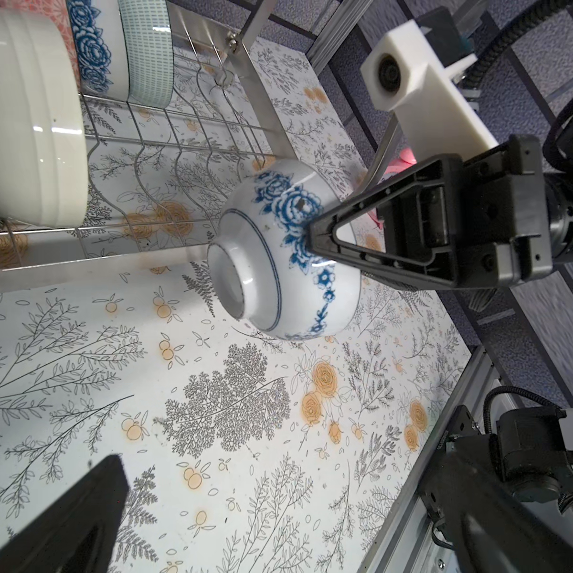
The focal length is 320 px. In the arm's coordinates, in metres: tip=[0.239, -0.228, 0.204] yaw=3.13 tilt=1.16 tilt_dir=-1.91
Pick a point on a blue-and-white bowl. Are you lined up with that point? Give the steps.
Blue-and-white bowl: pixel (263, 293)
Where the gripper would land if lowered vertically: (120, 494)
Gap right in the picture ~ 0.019 m
Gap up in the picture ~ 0.083 m
Picture right, in the arm's axes = (cos(yaw), sin(yaw)) = (cos(3.13), sin(3.13)) = (-1.000, 0.012)
Picture up, in the arm's axes = (-sin(yaw), cos(yaw)) = (-0.012, -1.000)
Move = gap right * picture right + gap up * picture up = 0.019 * (-1.000, 0.012) + 0.083 * (-0.012, -1.000) = (-0.020, -0.083) m
New position = tip + move = (0.239, -0.228) + (-0.020, -0.083) = (0.219, -0.311) m
Distance to move = sqrt((-0.020)**2 + (-0.083)**2) = 0.085 m
Lined up (within 0.02 m)? 0.085 >= 0.02, so no
